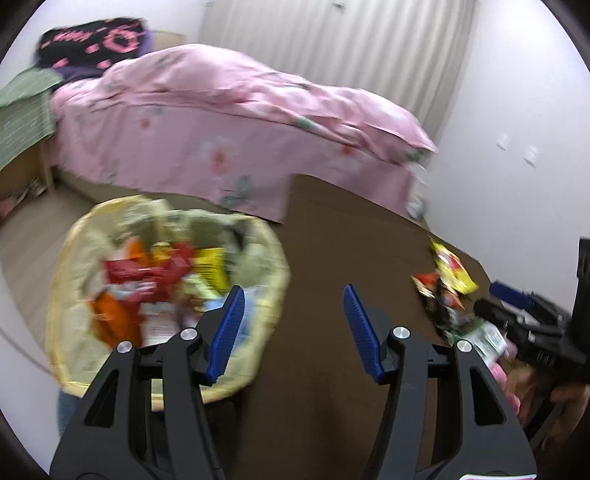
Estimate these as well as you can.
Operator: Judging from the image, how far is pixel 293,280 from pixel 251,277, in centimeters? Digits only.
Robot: 4.4
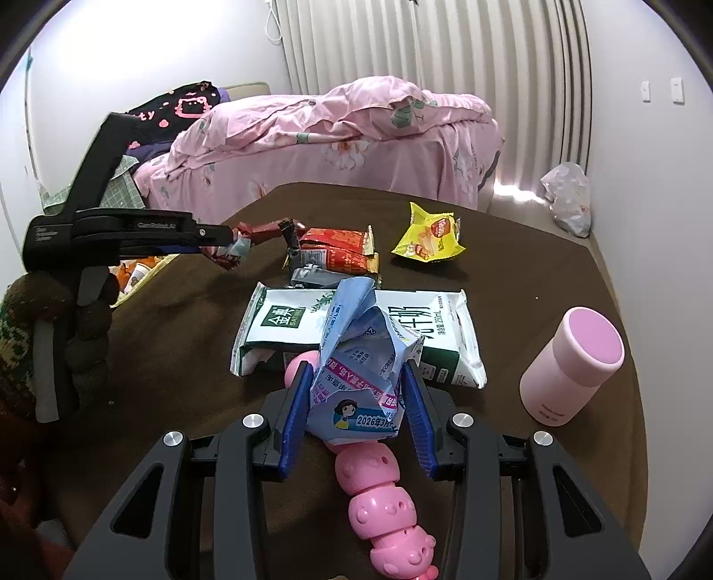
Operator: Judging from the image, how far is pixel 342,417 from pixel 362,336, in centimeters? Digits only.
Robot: 3.4
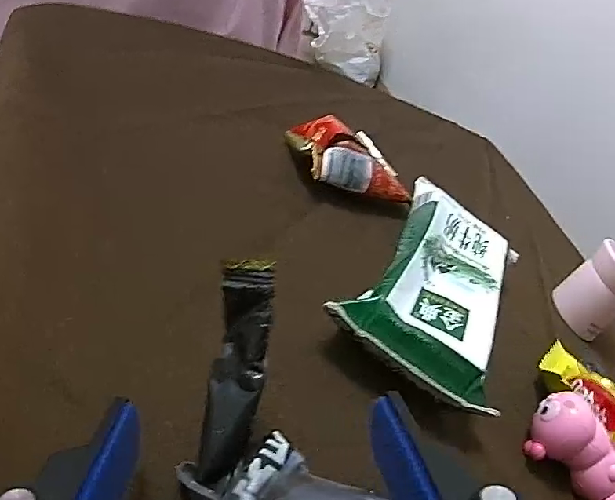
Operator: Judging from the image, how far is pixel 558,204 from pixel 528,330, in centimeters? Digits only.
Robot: 86.3
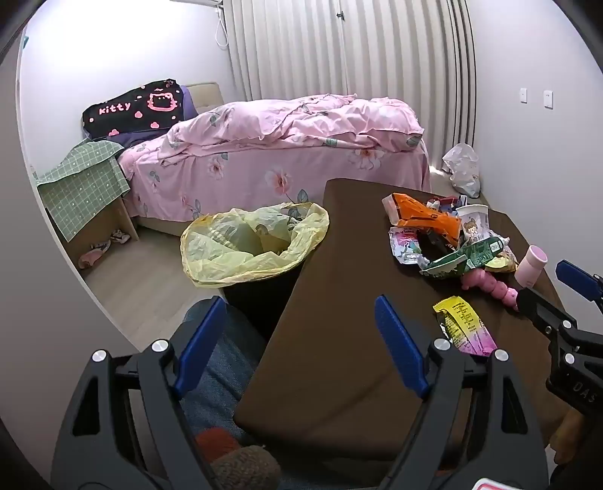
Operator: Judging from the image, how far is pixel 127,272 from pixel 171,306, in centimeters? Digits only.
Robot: 53.1
